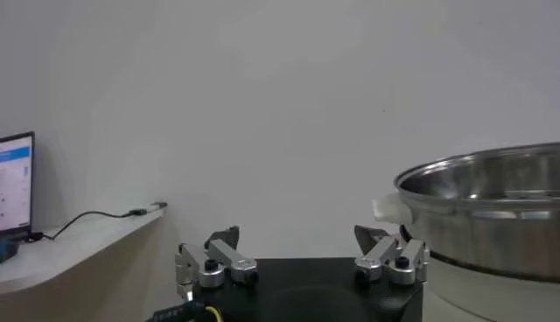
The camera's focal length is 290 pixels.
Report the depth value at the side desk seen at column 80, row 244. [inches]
Around 19.0 inches.
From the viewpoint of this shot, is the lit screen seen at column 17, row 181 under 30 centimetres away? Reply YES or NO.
NO.
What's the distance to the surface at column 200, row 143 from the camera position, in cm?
The depth is 67.2 centimetres.
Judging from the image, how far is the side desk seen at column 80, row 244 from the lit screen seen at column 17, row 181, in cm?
It's about 34.8 centimetres.
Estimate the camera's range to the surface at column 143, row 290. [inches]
Looks like 28.6 inches.
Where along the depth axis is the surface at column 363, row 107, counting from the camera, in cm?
Close to 62.9 centimetres.
